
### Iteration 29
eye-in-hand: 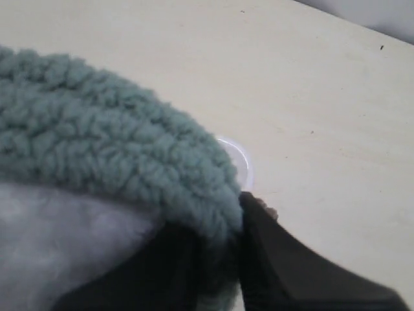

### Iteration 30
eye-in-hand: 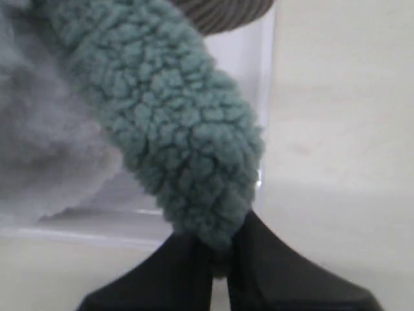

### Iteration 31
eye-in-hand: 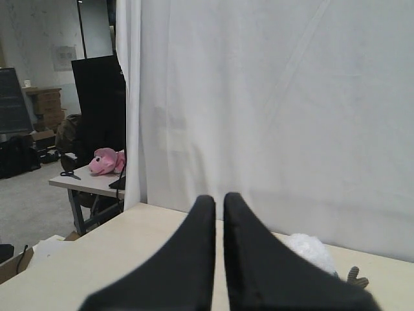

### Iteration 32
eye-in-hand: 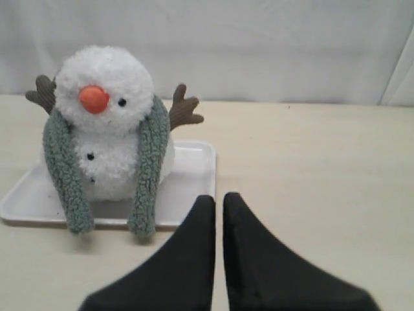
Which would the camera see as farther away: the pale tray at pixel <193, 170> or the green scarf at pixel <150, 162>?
the pale tray
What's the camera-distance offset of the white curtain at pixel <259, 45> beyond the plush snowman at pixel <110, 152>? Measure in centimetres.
roughly 29.7 centimeters
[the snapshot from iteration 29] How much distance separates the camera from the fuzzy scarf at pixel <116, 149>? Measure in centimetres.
roughly 9.2 centimeters
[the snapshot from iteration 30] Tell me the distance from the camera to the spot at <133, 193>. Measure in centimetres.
roughly 18.9 centimeters
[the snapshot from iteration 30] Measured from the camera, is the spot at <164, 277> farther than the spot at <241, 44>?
nope
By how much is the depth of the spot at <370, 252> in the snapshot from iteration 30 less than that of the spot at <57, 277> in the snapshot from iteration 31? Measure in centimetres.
60.0 centimeters
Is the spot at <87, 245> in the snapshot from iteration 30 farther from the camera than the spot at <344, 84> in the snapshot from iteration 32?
nope
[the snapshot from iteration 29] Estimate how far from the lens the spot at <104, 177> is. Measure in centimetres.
roughly 9.1 centimeters
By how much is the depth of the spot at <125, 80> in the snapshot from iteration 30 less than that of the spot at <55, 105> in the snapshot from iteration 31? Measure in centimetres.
444.9 centimeters
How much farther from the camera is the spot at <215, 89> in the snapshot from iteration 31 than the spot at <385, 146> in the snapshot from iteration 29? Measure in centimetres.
53.3 centimeters
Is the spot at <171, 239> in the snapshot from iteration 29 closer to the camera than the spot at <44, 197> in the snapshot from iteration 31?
yep
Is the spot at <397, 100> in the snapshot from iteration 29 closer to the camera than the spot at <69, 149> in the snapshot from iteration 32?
nope
